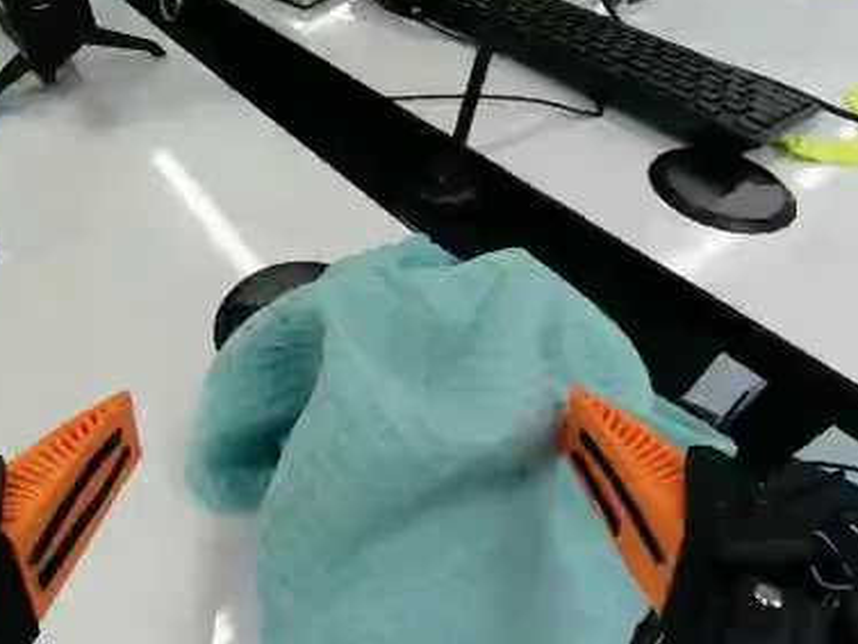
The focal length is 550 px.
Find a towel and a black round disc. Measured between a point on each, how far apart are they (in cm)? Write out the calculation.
Towel: pixel (454, 606), depth ~ 15.1 cm
Black round disc: pixel (718, 190), depth ~ 35.6 cm
Difference across the image ~ 26.1 cm
Depth difference = 35.6 - 15.1 = 20.5 cm
Straight-line distance = sqrt(difference across the image**2 + depth difference**2) = sqrt(26.1**2 + 20.5**2) = 33.2 cm
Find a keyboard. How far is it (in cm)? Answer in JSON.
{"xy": [711, 103], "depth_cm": 38.4}
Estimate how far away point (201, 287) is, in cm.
30.9
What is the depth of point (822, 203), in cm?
35.4
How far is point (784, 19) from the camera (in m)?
0.550
